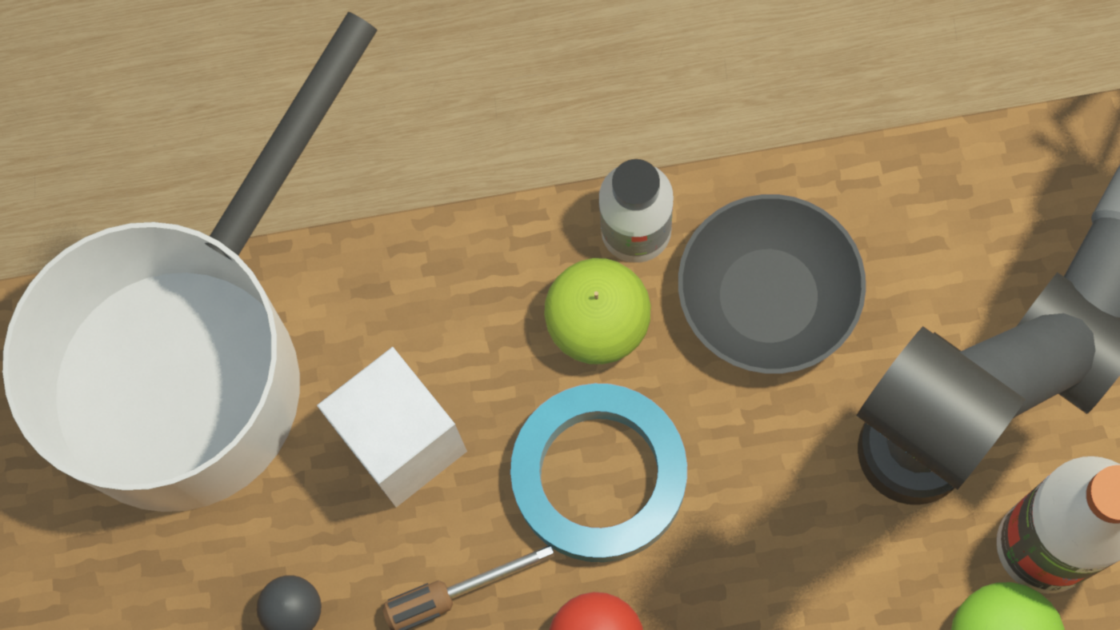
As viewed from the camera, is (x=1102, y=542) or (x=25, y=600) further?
(x=25, y=600)

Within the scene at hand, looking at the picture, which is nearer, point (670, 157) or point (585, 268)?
point (585, 268)

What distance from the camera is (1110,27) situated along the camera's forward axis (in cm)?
202.6

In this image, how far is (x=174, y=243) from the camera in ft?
3.929

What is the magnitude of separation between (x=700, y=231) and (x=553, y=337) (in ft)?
0.393

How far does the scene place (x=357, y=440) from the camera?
1137 millimetres

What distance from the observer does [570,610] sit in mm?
1143

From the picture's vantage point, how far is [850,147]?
1.266 metres

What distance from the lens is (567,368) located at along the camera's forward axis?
1233 millimetres

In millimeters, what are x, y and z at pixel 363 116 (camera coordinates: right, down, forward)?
(-214, -217, 2034)

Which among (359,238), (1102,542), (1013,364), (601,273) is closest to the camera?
(1013,364)

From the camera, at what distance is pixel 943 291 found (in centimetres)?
123.6

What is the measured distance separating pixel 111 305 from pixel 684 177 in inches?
15.56

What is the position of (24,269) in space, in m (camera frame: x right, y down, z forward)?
(-0.574, -0.048, 2.002)

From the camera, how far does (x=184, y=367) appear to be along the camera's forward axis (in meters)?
1.239

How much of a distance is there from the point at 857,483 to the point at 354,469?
327 millimetres

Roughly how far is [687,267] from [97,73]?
1058 mm
